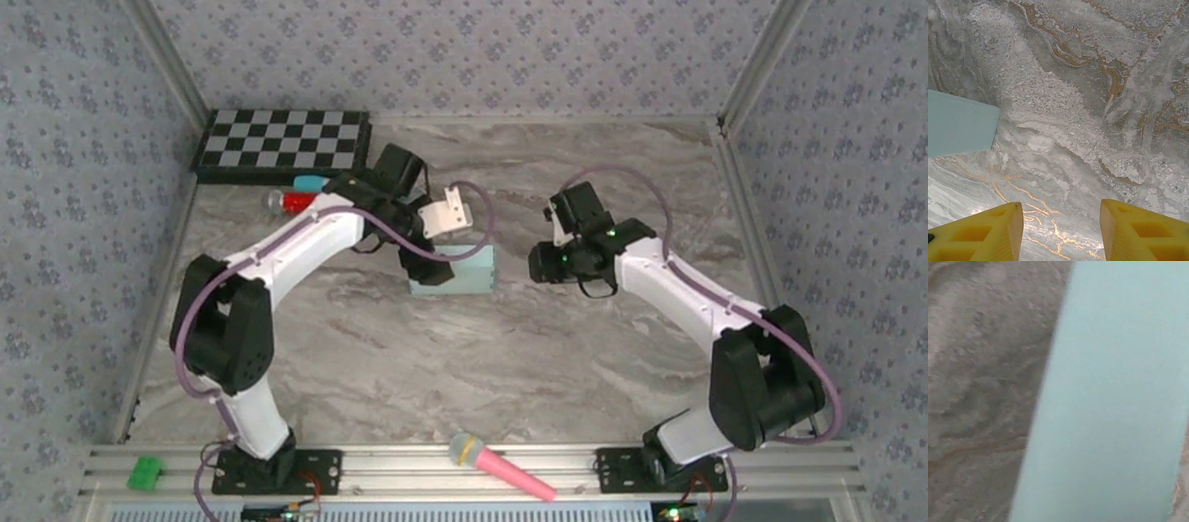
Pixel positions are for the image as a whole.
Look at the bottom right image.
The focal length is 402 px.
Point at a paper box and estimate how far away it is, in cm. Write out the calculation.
Location: (1115, 430)
Edge pixels: (1031, 423), (1180, 457)
Apparent size = sqrt((1180 - 1031)^2 + (457 - 423)^2) = 153 px
Real size ≈ 4.0 cm
Depth = focal length * real size / apparent size = 402 * 4.0 / 153 = 10.5 cm
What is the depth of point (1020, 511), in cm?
10.5
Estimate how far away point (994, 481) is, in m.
0.212
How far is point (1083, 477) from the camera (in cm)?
10.4
